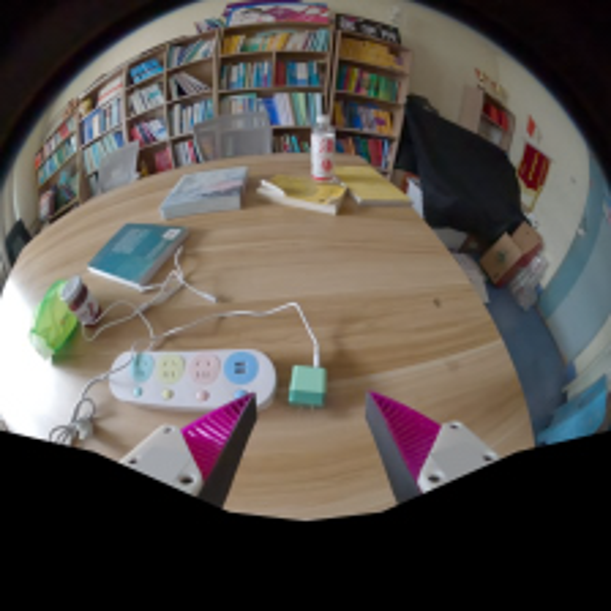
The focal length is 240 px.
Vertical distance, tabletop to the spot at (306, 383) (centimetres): 2.8
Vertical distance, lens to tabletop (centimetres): 28.2
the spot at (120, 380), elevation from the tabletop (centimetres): 3.0
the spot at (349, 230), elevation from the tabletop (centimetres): 0.0
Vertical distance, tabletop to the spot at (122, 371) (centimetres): 3.0
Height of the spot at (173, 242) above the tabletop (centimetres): 1.8
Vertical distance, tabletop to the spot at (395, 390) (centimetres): 0.0
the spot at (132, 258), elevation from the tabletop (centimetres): 2.0
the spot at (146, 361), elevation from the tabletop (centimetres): 3.0
